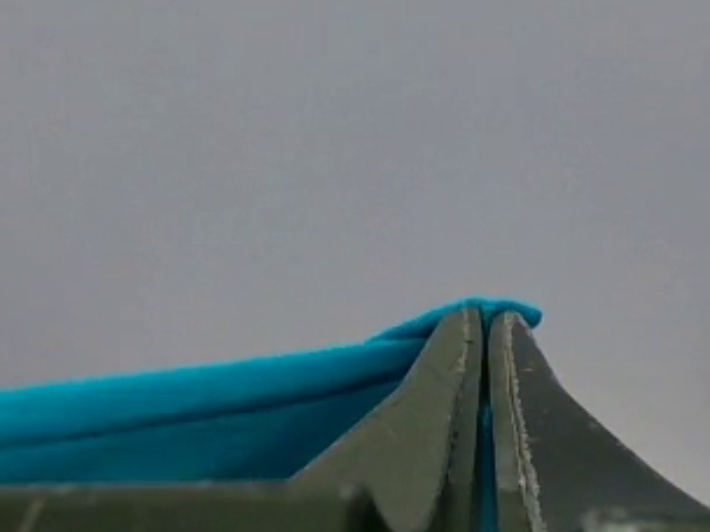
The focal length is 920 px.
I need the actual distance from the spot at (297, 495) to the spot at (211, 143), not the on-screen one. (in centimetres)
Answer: 76 cm
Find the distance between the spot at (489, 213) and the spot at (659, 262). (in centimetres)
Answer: 15 cm
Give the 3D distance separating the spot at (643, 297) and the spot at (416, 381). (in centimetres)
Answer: 68 cm
